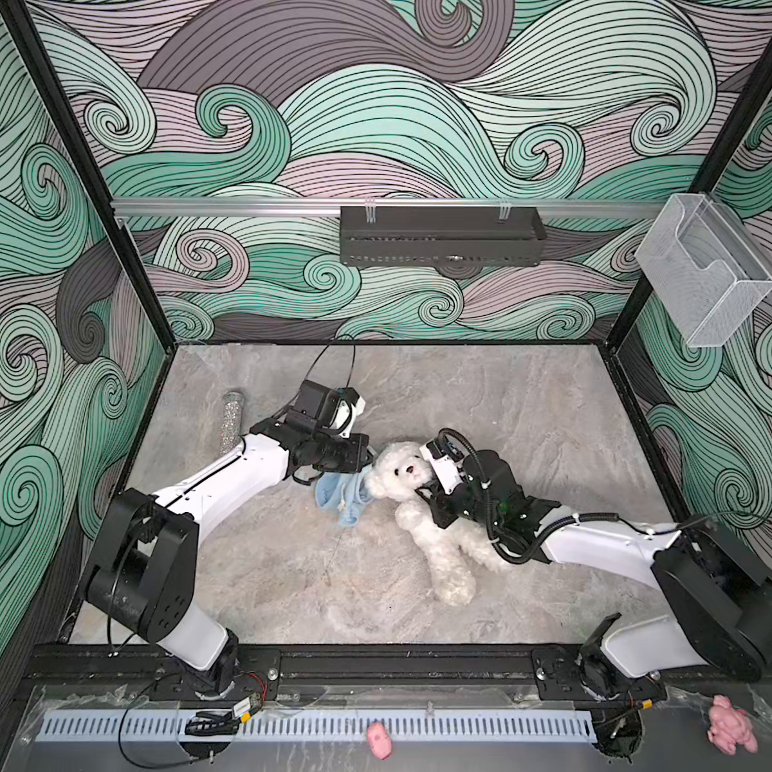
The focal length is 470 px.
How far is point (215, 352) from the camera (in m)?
1.215
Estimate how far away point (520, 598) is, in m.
0.828
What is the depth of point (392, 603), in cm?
82.4
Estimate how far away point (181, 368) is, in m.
1.180
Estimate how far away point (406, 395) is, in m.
1.124
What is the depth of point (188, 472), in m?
0.992
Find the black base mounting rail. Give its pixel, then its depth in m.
(551, 670), 0.745 m
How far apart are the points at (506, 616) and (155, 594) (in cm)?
61.2
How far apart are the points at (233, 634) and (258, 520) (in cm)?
28.0
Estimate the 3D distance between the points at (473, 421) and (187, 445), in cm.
64.7
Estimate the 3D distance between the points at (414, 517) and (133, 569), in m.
0.454
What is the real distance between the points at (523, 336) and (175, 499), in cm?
102.2
